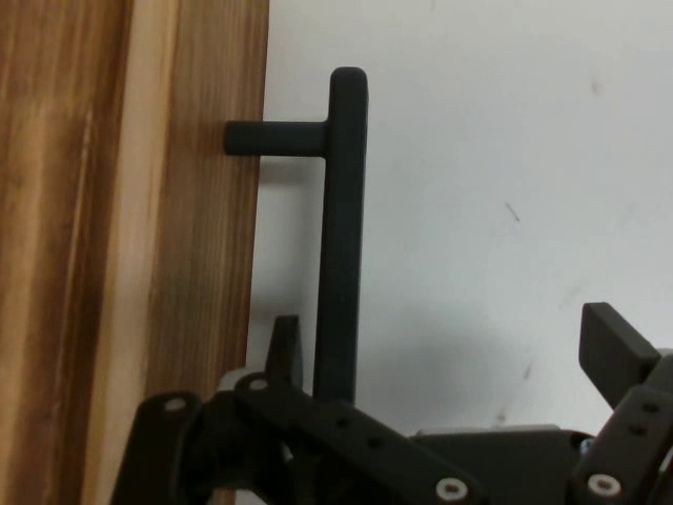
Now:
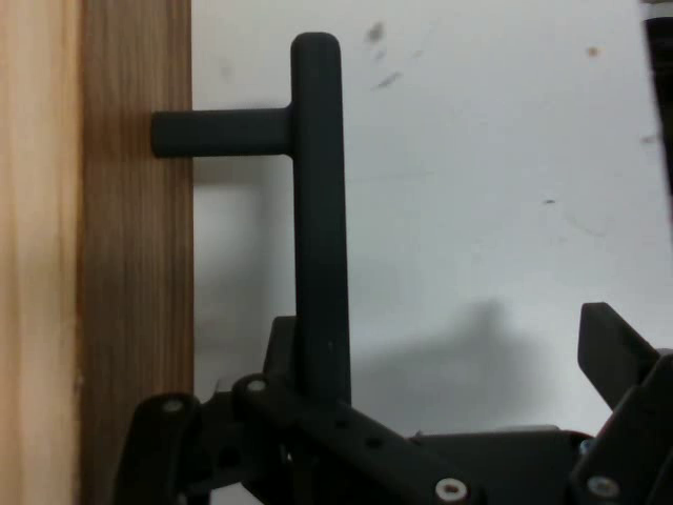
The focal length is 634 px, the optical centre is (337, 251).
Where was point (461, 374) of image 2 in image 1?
out of view
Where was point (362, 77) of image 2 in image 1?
out of view
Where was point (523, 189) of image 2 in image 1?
out of view
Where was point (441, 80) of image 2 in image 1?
out of view
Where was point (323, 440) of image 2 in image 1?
on the gripper
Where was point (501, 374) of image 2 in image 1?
out of view
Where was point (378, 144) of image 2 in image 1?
out of view
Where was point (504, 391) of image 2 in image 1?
out of view
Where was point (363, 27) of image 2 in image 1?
out of view
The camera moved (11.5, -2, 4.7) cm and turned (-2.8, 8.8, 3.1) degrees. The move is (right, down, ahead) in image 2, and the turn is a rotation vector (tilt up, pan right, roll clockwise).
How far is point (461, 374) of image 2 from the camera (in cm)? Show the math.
Match in image 1: out of view, so can't triangulate
Depth by eye ≈ 23.3 cm
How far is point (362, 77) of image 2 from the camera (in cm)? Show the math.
Match in image 1: out of view, so can't triangulate
Depth by eye ≈ 24.5 cm
